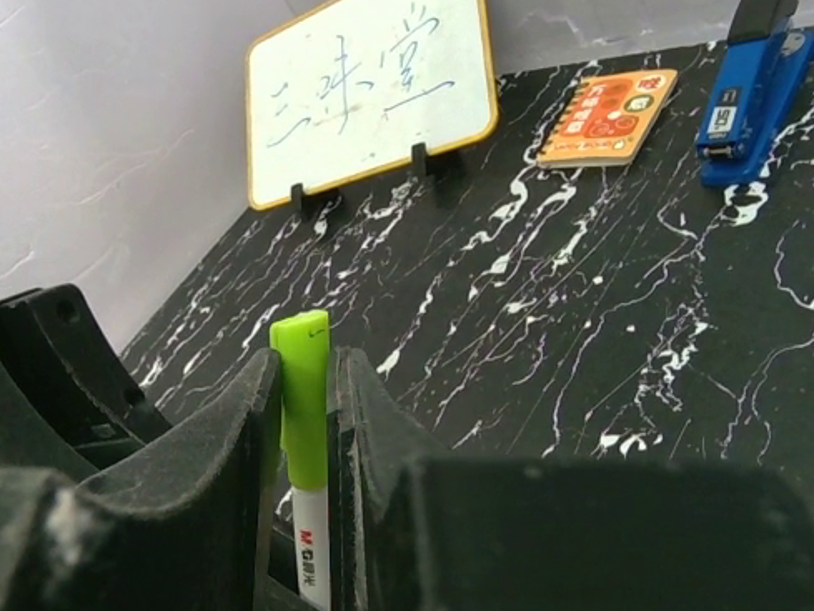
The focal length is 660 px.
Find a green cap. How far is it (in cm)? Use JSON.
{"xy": [302, 335], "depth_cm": 14.5}
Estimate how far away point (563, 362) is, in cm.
38.8
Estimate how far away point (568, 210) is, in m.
0.477
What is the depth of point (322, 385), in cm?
14.9
